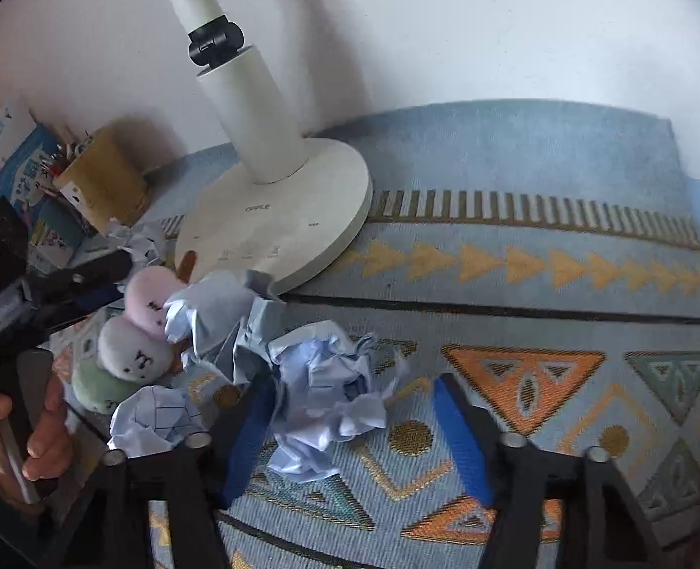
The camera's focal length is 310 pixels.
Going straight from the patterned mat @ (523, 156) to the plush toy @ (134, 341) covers 289 millimeters.
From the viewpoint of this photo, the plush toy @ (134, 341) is 151 millimeters away.
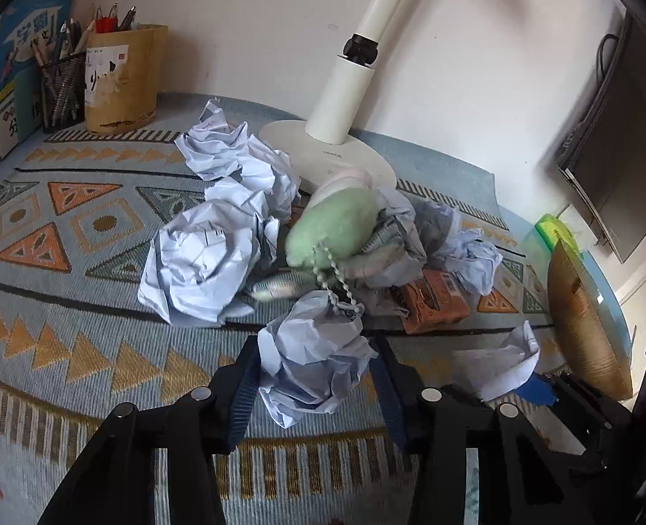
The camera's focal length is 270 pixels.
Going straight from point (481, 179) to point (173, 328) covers 501 millimeters.
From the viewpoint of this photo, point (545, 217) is 506 millimeters away.
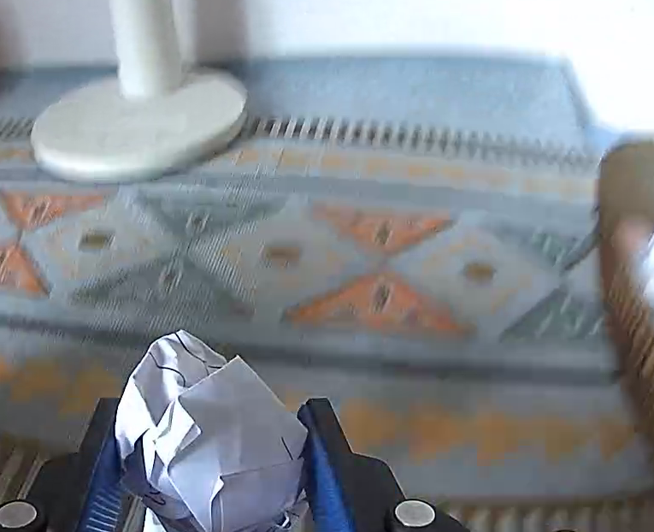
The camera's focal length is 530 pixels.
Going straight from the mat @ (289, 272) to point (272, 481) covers 146 millimeters.
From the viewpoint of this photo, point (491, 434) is 180 millimeters away.
